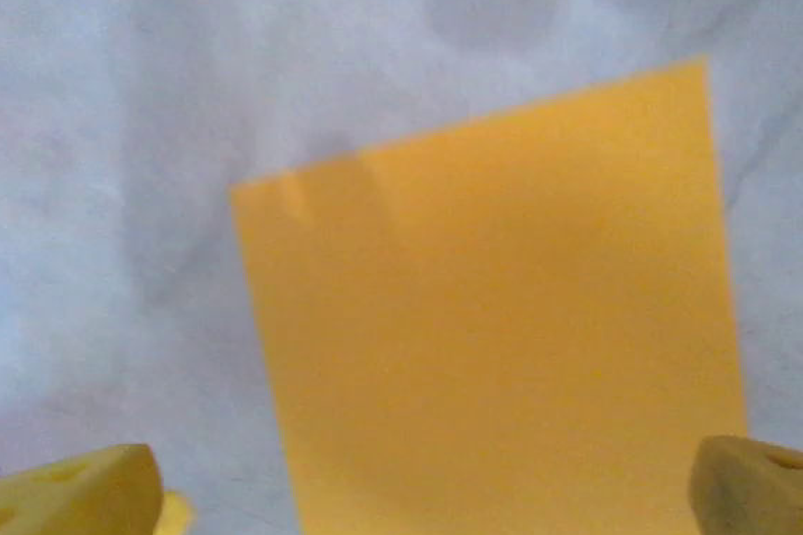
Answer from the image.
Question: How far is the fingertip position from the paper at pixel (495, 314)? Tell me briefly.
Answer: Roughly 3.9 inches.

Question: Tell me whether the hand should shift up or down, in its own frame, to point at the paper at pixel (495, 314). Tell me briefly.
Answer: The gripper should go down.

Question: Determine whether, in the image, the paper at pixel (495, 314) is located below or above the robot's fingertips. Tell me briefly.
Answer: In the image, the paper at pixel (495, 314) is above the robot's fingertips.

